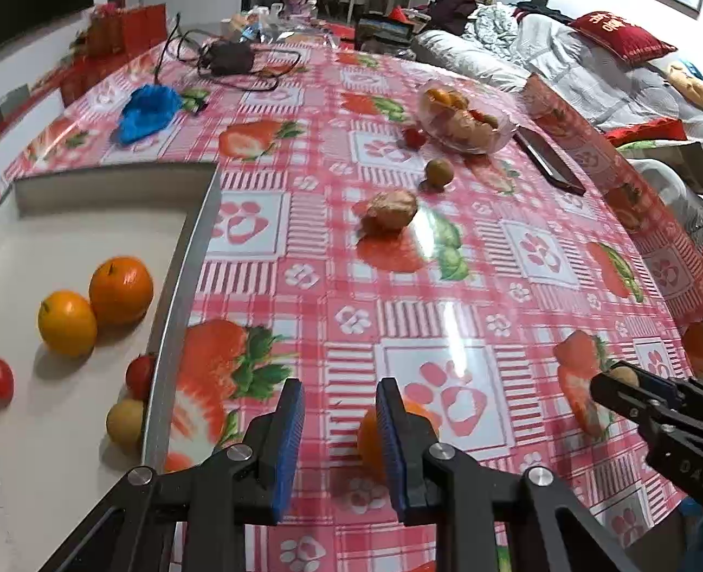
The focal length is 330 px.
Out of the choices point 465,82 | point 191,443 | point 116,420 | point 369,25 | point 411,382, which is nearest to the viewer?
point 116,420

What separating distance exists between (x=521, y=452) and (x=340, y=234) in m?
0.175

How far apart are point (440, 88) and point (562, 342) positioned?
322mm

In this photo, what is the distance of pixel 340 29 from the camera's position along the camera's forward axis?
1.334m

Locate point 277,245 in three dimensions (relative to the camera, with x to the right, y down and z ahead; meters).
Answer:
(-0.046, -0.025, 0.204)

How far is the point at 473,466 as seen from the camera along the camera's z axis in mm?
67

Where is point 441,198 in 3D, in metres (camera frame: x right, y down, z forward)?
(0.077, -0.075, 0.271)

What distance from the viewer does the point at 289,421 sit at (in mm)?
87

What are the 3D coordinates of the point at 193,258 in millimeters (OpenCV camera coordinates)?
(-83, -15, 161)

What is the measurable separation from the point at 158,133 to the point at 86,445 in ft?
0.968

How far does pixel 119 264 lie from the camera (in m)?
0.137

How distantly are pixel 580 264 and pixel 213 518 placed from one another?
333 millimetres

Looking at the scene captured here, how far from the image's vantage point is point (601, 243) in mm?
303

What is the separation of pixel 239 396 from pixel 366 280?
0.100m

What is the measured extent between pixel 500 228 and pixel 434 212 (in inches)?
2.44

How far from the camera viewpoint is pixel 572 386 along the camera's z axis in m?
0.179

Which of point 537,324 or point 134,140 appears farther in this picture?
point 134,140

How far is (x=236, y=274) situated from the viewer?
0.187 m

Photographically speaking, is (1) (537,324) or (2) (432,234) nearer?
(1) (537,324)

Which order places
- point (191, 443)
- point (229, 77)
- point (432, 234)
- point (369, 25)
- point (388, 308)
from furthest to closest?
1. point (369, 25)
2. point (229, 77)
3. point (432, 234)
4. point (388, 308)
5. point (191, 443)

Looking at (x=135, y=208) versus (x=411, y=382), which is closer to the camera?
(x=411, y=382)

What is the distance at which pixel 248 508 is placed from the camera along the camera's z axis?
0.058 metres

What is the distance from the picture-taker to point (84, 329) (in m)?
0.121
